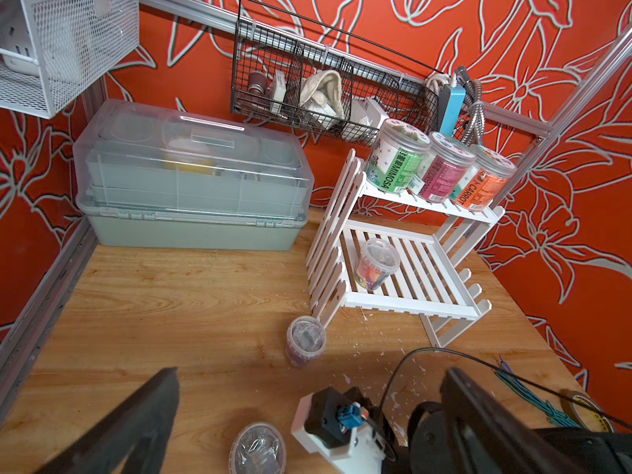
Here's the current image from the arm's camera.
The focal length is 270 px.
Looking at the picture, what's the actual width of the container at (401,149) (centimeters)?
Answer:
about 7.5 centimeters
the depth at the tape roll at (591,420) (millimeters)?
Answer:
about 568 millimeters
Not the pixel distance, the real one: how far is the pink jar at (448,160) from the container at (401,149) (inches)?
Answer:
about 3.4 inches
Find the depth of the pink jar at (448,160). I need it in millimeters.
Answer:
about 420 millimeters
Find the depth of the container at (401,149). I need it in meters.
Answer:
about 0.396 meters
